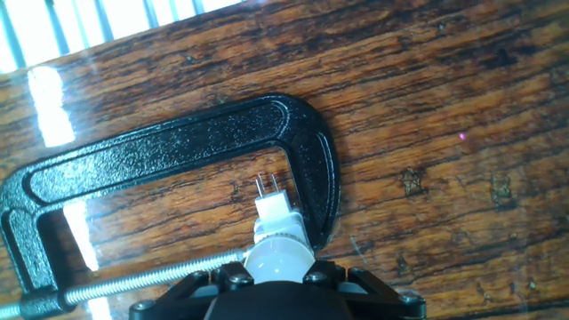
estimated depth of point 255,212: 35.7 centimeters
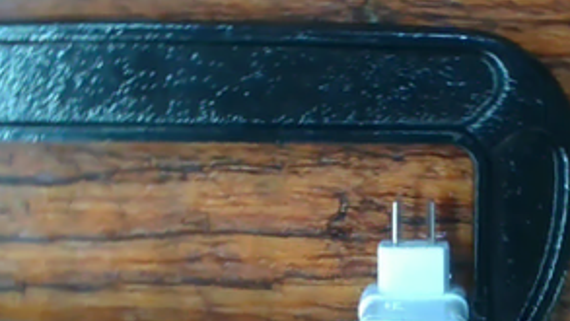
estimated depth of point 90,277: 37.5 centimeters
